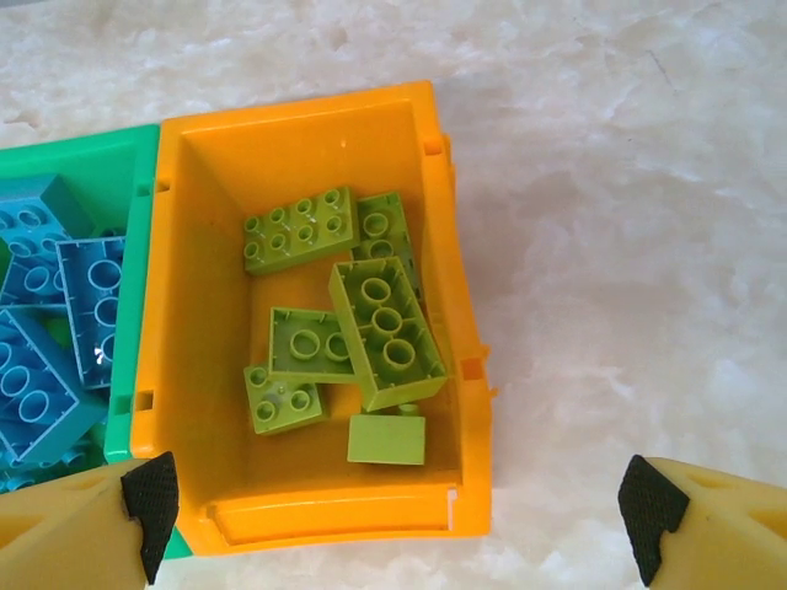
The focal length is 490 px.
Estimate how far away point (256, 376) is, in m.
0.22
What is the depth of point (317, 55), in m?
0.32
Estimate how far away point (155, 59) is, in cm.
33.5
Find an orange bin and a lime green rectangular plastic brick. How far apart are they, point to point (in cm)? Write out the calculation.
Orange bin: at (283, 491), depth ≈ 19.4 cm
Lime green rectangular plastic brick: at (400, 369), depth ≈ 19.7 cm
Offset in the image plane ≈ 6.8 cm
Depth offset = 19.7 − 19.4 = 0.3 cm
Straight-line distance = √(offset in the image plane² + depth offset²) = √(6.8² + 0.3²) = 6.8 cm
